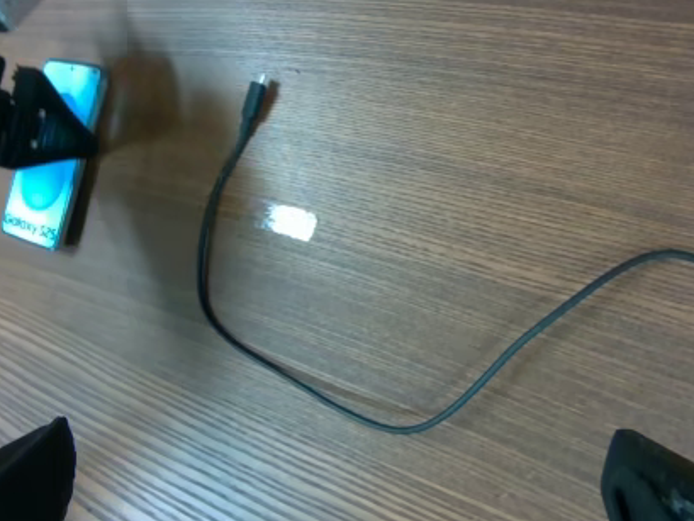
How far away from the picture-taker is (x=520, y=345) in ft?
0.93

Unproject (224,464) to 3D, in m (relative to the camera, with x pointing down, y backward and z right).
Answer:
(0.133, -0.360, -0.080)

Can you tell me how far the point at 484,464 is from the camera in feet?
0.98

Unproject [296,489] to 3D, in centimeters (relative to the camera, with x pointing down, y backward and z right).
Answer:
(14.1, -33.9, -3.1)

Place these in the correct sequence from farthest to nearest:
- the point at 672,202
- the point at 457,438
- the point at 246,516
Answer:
the point at 246,516 > the point at 457,438 > the point at 672,202

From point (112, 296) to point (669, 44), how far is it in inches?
15.15

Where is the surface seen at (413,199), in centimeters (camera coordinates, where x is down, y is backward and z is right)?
(-3.6, -32.4, 3.9)

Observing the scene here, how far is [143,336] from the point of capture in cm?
39.1

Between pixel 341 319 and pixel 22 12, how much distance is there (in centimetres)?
29.0

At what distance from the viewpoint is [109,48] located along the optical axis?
422 mm

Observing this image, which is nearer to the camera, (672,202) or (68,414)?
(672,202)

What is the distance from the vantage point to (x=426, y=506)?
0.31 metres

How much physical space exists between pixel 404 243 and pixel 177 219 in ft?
0.55

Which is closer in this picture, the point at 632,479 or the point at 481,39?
the point at 632,479

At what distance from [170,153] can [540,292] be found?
0.875ft

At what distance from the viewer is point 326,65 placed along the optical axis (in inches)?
13.80

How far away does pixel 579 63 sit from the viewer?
0.29m

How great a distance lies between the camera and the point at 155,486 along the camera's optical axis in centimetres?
37.9

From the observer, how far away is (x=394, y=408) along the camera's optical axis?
320mm

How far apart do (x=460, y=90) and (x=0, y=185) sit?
1.270ft

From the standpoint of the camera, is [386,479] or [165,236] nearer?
[386,479]

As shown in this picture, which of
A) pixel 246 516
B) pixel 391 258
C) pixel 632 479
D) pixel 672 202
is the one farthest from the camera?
pixel 246 516

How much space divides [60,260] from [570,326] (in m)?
0.37
